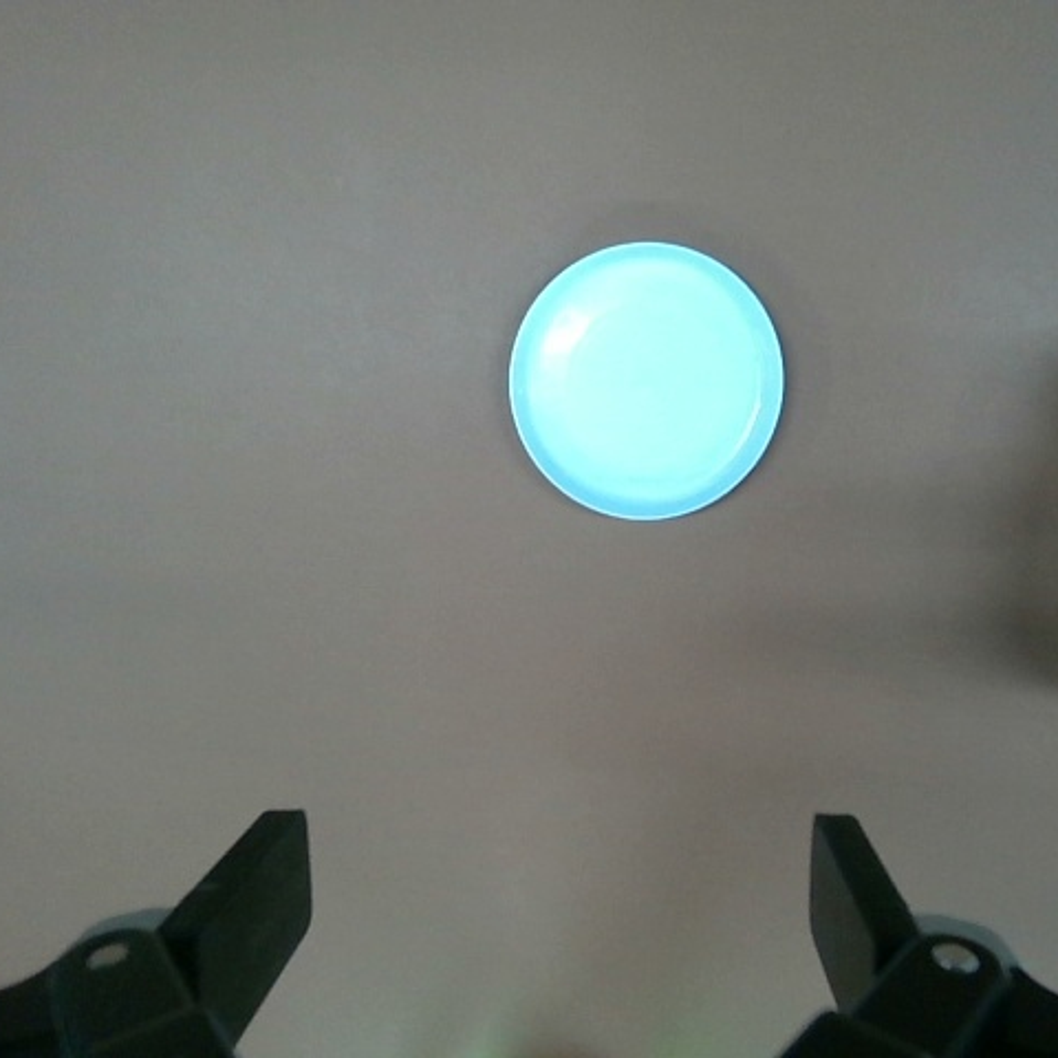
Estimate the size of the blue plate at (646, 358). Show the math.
Real size ~ 18.6 cm
Edges: (645, 243), (645, 519)
Size in the image = 519 - 243 = 276 px
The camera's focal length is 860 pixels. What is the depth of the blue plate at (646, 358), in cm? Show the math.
Distance from the camera = focal length * real size / size in the image = 860 * 18.6 / 276 = 58.0 cm
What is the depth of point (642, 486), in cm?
60.4
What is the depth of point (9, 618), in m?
0.656
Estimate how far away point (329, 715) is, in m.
0.654
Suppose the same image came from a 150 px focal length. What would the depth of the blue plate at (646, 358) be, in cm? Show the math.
Distance from the camera = focal length * real size / size in the image = 150 * 18.6 / 276 = 10.1 cm
